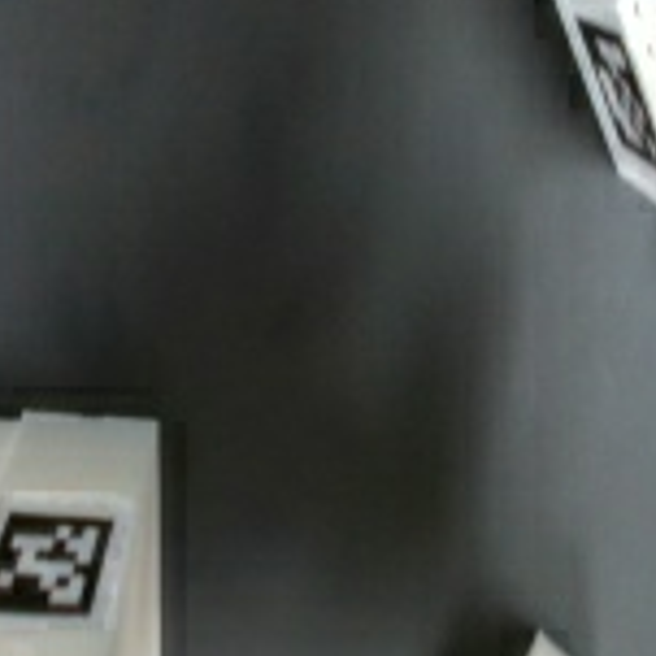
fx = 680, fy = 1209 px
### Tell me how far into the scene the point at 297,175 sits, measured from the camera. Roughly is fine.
15 cm

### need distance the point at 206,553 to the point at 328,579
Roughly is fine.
3 cm

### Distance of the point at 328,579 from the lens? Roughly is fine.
17 cm

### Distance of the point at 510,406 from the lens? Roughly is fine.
17 cm

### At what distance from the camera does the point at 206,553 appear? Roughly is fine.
17 cm

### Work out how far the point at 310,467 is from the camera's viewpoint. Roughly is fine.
16 cm

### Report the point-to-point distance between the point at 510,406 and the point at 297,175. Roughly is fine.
6 cm

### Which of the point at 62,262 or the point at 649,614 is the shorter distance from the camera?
the point at 62,262

